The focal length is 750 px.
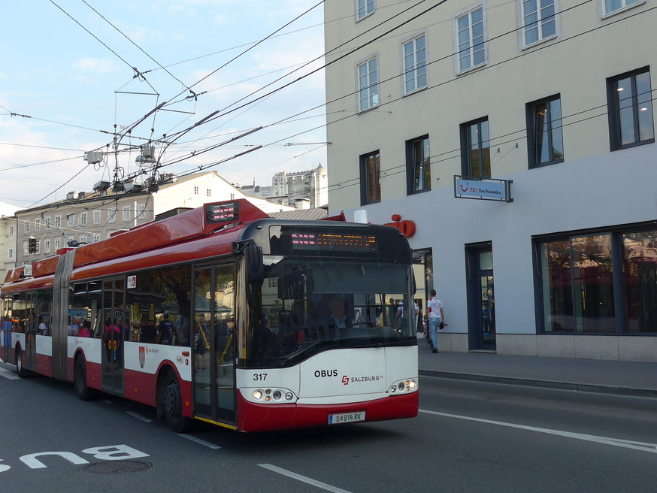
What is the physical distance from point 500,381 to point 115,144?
1291 centimetres

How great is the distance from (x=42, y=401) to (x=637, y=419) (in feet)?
34.2

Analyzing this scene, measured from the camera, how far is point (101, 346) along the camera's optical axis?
43.4 ft

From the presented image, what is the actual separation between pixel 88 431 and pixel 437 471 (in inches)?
213

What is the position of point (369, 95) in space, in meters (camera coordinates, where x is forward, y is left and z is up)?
(27.45, -1.48, 5.52)

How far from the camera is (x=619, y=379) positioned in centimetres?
1489

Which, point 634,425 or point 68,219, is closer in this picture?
point 634,425

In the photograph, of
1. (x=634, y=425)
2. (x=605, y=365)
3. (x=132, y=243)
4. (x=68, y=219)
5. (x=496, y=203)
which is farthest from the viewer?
(x=68, y=219)

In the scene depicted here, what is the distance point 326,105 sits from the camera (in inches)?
1161

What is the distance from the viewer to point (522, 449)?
8378 millimetres

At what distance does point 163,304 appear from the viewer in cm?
1061

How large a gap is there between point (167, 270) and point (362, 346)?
341 centimetres

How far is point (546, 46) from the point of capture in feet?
68.1

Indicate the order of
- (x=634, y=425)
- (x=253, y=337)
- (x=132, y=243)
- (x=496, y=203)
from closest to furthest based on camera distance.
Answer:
(x=253, y=337) < (x=634, y=425) < (x=132, y=243) < (x=496, y=203)

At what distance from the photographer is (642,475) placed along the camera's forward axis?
704 centimetres

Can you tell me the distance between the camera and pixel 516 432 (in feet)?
31.1

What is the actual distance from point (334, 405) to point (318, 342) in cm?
73

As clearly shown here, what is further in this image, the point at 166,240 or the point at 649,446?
the point at 166,240

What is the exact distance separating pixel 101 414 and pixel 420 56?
17.2 m

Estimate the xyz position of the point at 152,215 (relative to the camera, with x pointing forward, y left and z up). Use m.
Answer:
(67.12, 15.86, 2.82)

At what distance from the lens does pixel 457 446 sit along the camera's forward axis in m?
8.57

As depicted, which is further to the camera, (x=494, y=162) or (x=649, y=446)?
(x=494, y=162)

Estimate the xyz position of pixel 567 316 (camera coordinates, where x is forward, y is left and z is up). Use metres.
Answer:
(20.35, -6.33, -1.86)
